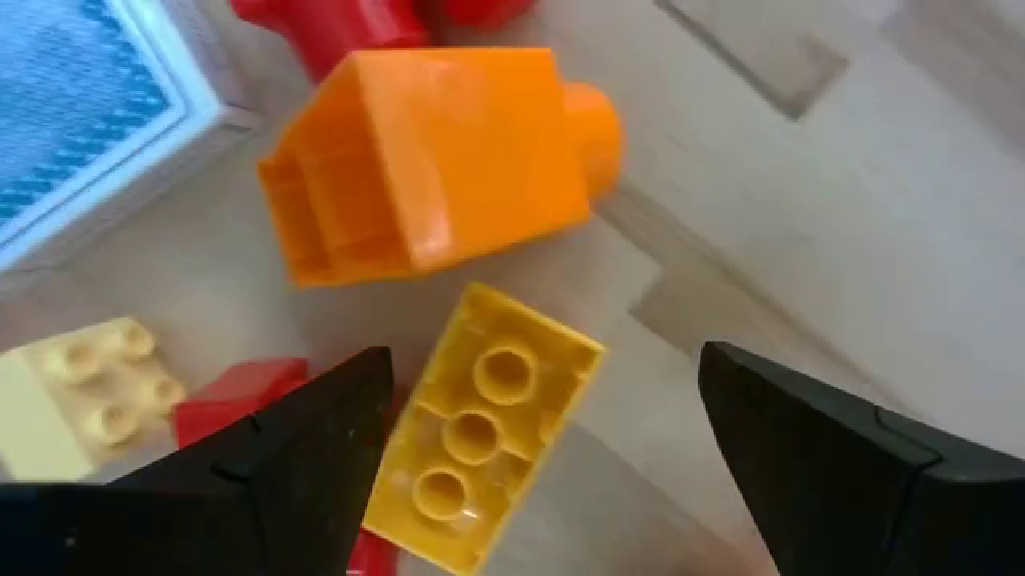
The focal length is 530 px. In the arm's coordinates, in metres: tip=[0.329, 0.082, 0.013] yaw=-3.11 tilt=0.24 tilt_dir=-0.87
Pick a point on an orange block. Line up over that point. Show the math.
Orange block: pixel (433, 160)
Spot straight below the gripper: (560, 370)
Offset right in the picture ≈ -0.018 m
Offset up in the picture ≈ 0.042 m
Picture right, in the arm's axes = (cos(yaw), sin(yaw)) = (cos(-3.11), sin(-3.11)) = (-1.000, -0.032)
Picture up, in the arm's axes = (-sin(yaw), cos(yaw)) = (0.032, -1.000)
Move = offset right × picture right + offset up × picture up = -0.018 × (-1.000, -0.032) + 0.042 × (0.032, -1.000) = (0.019, -0.041) m
Goal = tip + move = (0.329, 0.082) + (0.019, -0.041) = (0.348, 0.041) m
Distance to move = √(0.019² + (-0.041)²) = 0.045 m
Lined up already (within 0.02 m)? 0.045 ≥ 0.02, so no
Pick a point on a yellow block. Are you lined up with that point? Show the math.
Yellow block: pixel (479, 424)
Spot straight below the gripper: (560, 370)
Offset right in the picture ≈ -0.017 m
Offset up in the picture ≈ -0.013 m
Picture right, in the arm's axes = (cos(yaw), sin(yaw)) = (cos(-3.11), sin(-3.11)) = (-1.000, -0.032)
Picture up, in the arm's axes = (-sin(yaw), cos(yaw)) = (0.032, -1.000)
Move = offset right × picture right + offset up × picture up = -0.017 × (-1.000, -0.032) + (-0.013) × (0.032, -1.000) = (0.017, 0.014) m
Goal = tip + move = (0.329, 0.082) + (0.017, 0.014) = (0.346, 0.096) m
Distance to move = √(0.017² + 0.014²) = 0.022 m
Lined up (within 0.02 m)? 0.022 ≥ 0.02, so no
